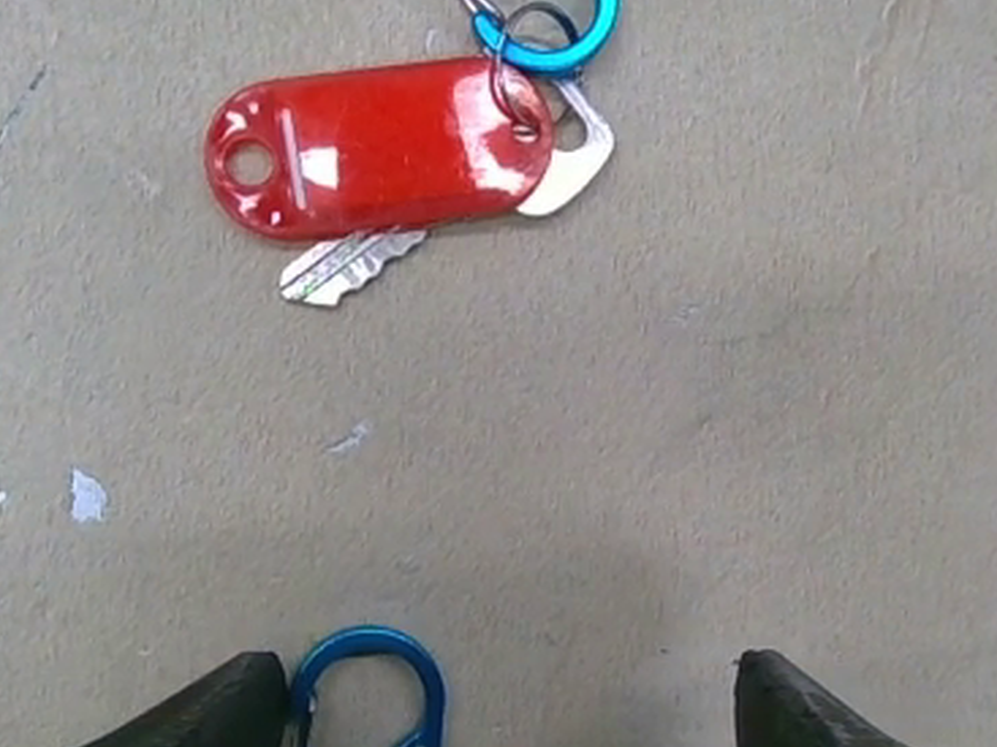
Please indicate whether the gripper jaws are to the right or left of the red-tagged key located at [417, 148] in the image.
right

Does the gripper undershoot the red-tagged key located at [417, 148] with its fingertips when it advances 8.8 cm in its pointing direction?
nope

